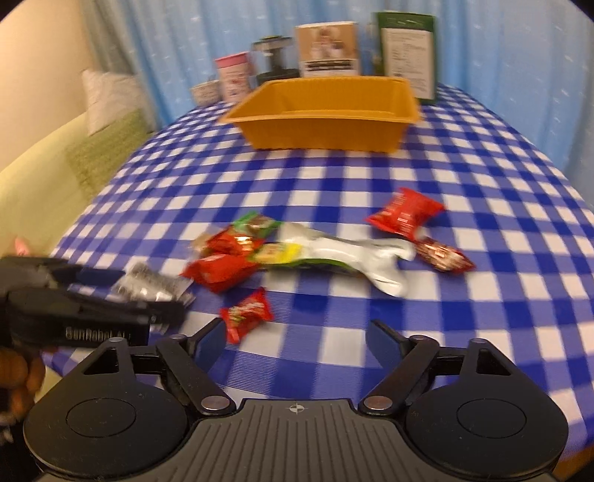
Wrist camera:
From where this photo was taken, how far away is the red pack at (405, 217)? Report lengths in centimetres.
Relative to the camera, the red pack at (405, 217) sits at a depth of 21.8 cm.
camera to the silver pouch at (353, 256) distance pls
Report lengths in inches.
The silver pouch at (353, 256) sits 8.0 in from the camera.
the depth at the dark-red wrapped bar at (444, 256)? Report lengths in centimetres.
Seen from the camera, the dark-red wrapped bar at (444, 256) lies at a depth of 19.5 cm.
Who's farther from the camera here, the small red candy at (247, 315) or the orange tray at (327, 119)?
Of the small red candy at (247, 315) and the orange tray at (327, 119), the one with the larger depth is the orange tray.
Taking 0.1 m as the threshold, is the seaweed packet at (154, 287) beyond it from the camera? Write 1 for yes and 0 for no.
1
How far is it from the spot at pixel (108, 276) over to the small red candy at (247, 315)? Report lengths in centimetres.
As the crow flies, the spot at pixel (108, 276) to the small red candy at (247, 315) is 14.5 cm.
